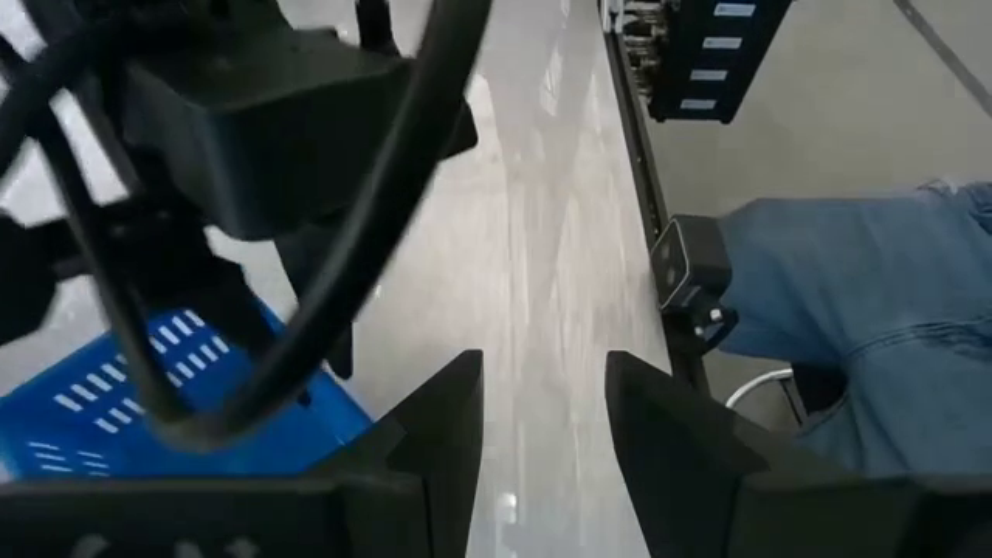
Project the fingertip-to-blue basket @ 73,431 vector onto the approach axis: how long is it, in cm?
10
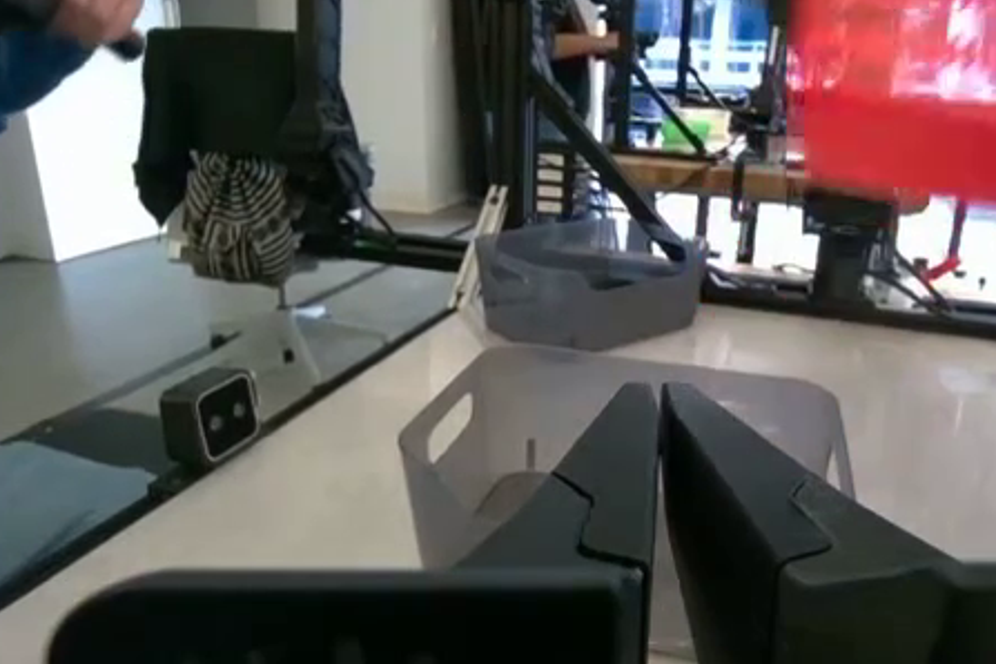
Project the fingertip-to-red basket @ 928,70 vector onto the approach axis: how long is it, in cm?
20
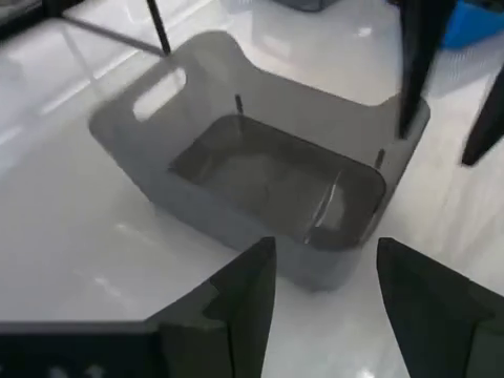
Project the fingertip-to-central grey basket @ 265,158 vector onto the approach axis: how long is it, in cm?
20
